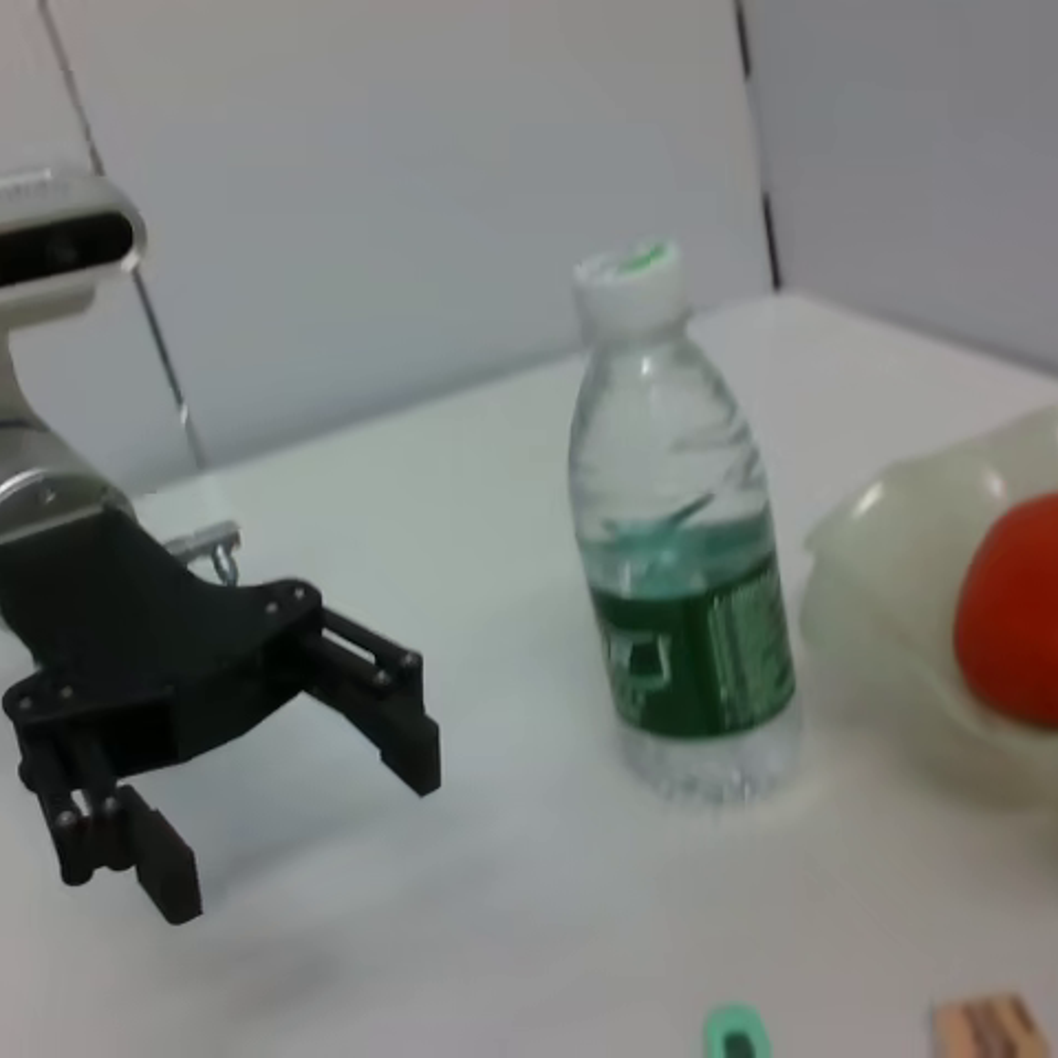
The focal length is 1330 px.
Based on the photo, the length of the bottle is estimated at 177 millimetres.
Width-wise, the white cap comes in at 29 millimetres.
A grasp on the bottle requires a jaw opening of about 57 millimetres.
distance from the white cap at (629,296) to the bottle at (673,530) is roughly 70 millimetres
